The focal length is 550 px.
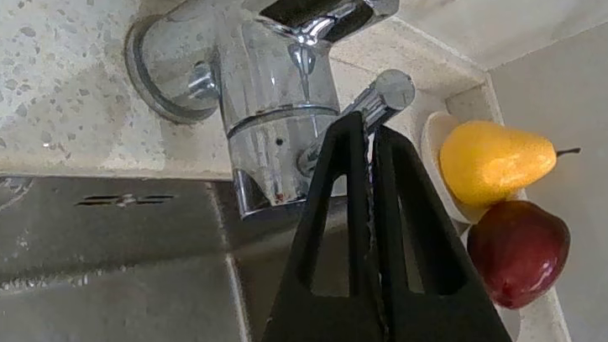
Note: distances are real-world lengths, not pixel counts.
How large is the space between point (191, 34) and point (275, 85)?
0.050 metres

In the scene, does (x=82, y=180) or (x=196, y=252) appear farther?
(x=196, y=252)

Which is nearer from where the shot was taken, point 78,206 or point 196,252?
point 78,206

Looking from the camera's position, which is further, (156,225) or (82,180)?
(156,225)

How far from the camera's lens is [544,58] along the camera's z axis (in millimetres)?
537

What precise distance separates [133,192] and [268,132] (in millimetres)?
96

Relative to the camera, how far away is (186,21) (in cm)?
23.5

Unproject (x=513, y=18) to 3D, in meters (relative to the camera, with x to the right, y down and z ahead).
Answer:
(0.175, -0.129, 0.449)

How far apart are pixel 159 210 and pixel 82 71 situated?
0.376ft

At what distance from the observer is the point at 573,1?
17.33 inches

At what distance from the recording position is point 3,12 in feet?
0.658

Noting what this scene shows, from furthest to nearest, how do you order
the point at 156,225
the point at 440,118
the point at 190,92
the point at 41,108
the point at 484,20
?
the point at 440,118 > the point at 484,20 > the point at 156,225 > the point at 190,92 > the point at 41,108

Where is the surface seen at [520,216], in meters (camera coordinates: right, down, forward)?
(0.184, 0.038, 0.463)

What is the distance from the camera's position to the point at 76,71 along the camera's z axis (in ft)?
0.724

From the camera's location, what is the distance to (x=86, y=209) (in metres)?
0.276

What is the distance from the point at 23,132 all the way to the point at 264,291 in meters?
0.358

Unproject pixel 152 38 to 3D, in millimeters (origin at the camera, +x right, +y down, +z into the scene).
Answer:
(-69, -61, 247)

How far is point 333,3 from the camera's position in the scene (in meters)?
0.206

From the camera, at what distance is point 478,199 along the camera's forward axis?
0.485 meters

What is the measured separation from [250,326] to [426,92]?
0.941 feet

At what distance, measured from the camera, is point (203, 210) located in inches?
13.70

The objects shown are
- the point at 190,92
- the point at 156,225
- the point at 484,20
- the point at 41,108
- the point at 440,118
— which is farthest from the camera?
the point at 440,118

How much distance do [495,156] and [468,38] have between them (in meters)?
0.106
